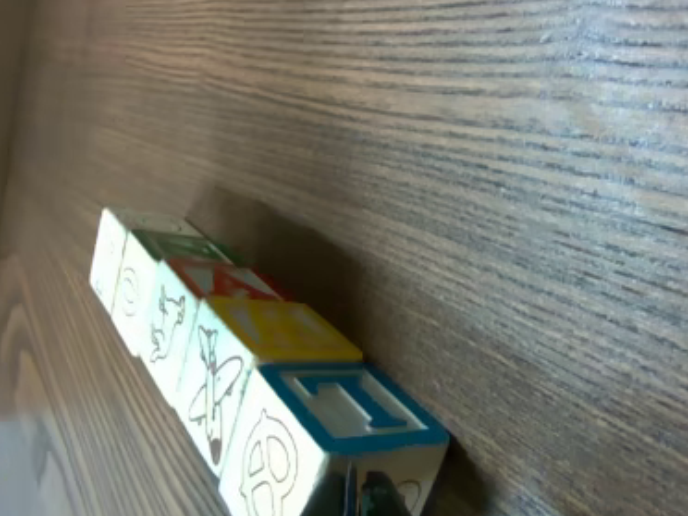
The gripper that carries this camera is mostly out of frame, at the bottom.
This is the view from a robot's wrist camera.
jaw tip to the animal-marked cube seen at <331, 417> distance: 2cm
